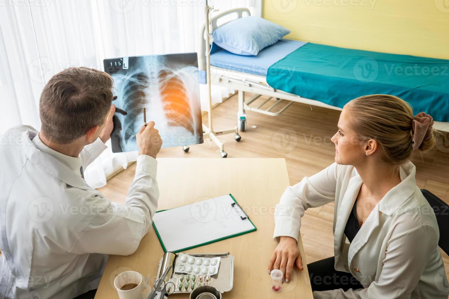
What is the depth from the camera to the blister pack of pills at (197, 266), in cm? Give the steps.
Opposite edges: (175, 263), (219, 267)
True span across the line of sight ≈ 13.3 cm
Span in pixels = √((219 - 175)² + (267 - 263)²) = 44 px
Focal length ≈ 380 px
Depth = focal length · true span / span in pixels = 380 · 13.3 / 44 = 114.9 cm
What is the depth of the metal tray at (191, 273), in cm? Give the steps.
Opposite edges: (157, 273), (233, 274)
True span across the line of sight ≈ 22.6 cm
Span in pixels = √((233 - 157)² + (274 - 273)²) = 76 px
Depth = focal length · true span / span in pixels = 380 · 22.6 / 76 = 113.0 cm
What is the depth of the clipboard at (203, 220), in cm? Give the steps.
Opposite edges: (156, 235), (243, 211)
True span across the line of sight ≈ 32.0 cm
Span in pixels = √((243 - 156)² + (235 - 211)²) = 90 px
Depth = focal length · true span / span in pixels = 380 · 32.0 / 90 = 135.1 cm
